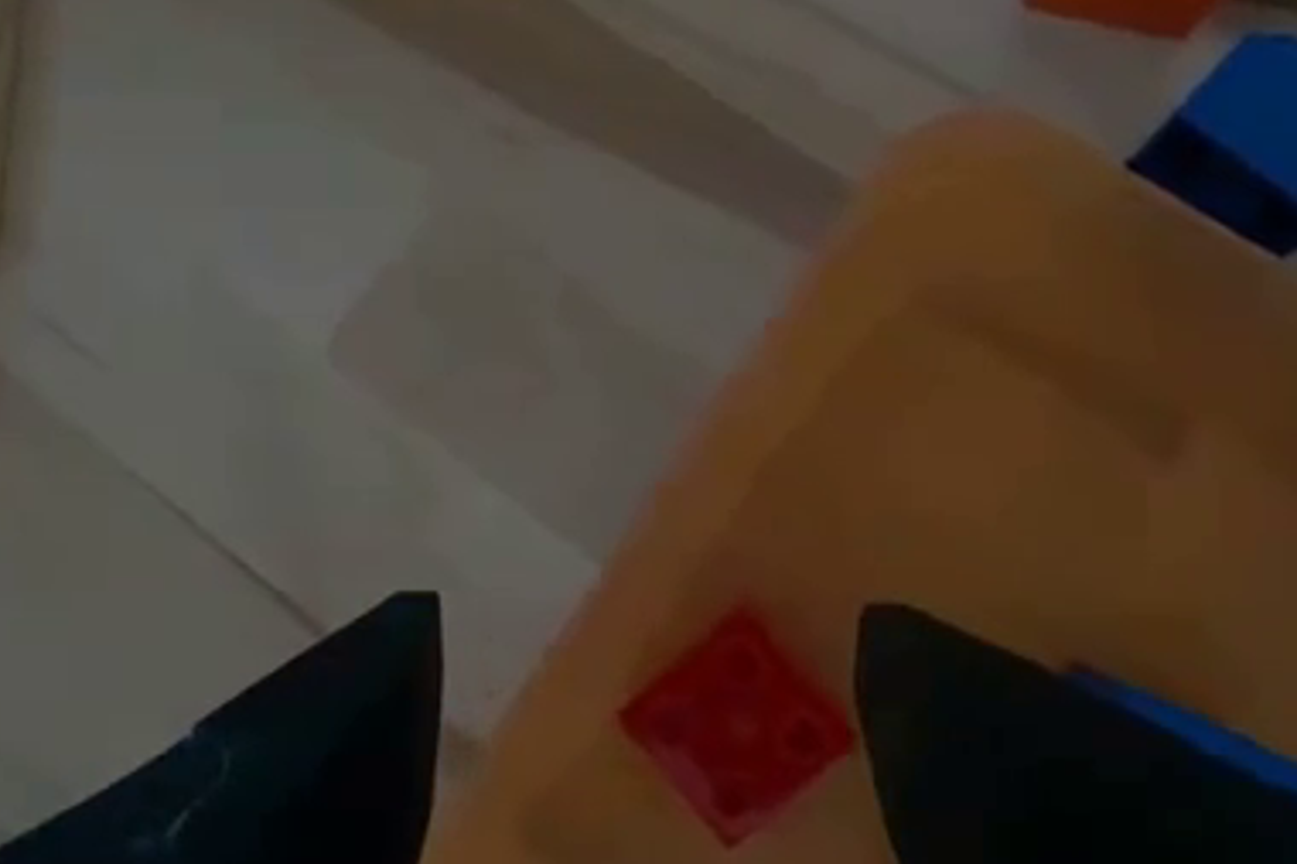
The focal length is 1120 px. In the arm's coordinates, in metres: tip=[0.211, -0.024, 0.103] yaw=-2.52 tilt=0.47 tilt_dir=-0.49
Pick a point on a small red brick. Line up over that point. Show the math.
Small red brick: pixel (735, 722)
Going straight down, the gripper lands at: (740, 577)
Offset right in the picture ≈ 0.000 m
Offset up in the picture ≈ -0.026 m
Picture right, in the arm's axes = (cos(yaw), sin(yaw)) = (cos(-2.52), sin(-2.52)) = (-0.813, -0.582)
Picture up, in the arm's axes = (-sin(yaw), cos(yaw)) = (0.582, -0.813)
Move = offset right × picture right + offset up × picture up = 0.000 × (-0.813, -0.582) + (-0.026) × (0.582, -0.813) = (-0.015, 0.021) m
New position = tip + move = (0.211, -0.024) + (-0.015, 0.021) = (0.196, -0.003) m
Distance to move = √((-0.015)² + 0.021²) = 0.026 m
Already lined up (within 0.02 m)? 0.026 ≥ 0.02, so no
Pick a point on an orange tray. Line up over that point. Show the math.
Orange tray: pixel (1162, 442)
Going straight down, the gripper lands at: (740, 577)
Offset right in the picture ≈ 0.079 m
Offset up in the picture ≈ 0.027 m
Picture right, in the arm's axes = (cos(yaw), sin(yaw)) = (cos(-2.52), sin(-2.52)) = (-0.813, -0.582)
Picture up, in the arm's axes = (-sin(yaw), cos(yaw)) = (0.582, -0.813)
Move = offset right × picture right + offset up × picture up = 0.079 × (-0.813, -0.582) + 0.027 × (0.582, -0.813) = (-0.049, -0.068) m
New position = tip + move = (0.211, -0.024) + (-0.049, -0.068) = (0.162, -0.092) m
Distance to move = √((-0.049)² + (-0.068)²) = 0.084 m
Already lined up (within 0.02 m)? 0.084 ≥ 0.02, so no
